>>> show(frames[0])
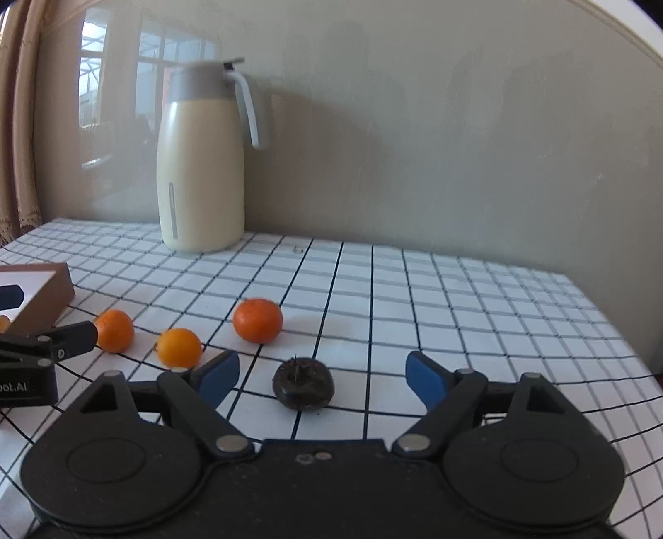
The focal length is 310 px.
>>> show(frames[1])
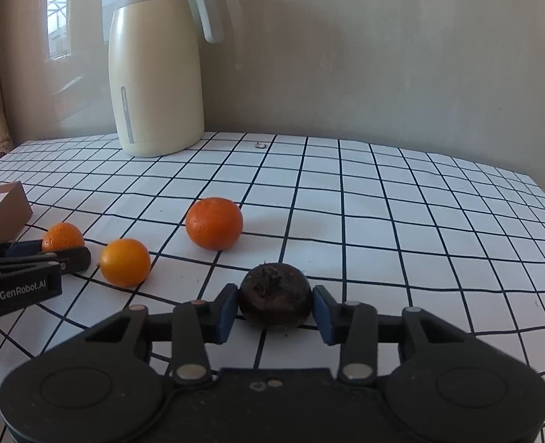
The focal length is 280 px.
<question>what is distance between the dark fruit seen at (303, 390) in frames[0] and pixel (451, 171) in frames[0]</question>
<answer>approx. 404 millimetres</answer>
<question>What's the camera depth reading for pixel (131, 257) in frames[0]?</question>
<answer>approx. 399 millimetres</answer>
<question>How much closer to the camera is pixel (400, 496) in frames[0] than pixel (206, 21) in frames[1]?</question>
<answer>227 millimetres</answer>
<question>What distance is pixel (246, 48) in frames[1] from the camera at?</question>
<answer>approx. 372 millimetres</answer>
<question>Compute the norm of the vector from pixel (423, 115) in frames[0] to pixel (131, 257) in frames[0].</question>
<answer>approx. 491 millimetres</answer>
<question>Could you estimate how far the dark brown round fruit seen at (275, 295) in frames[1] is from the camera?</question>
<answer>approx. 129 millimetres</answer>
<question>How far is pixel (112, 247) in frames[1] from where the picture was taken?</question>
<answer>approx. 174 millimetres</answer>
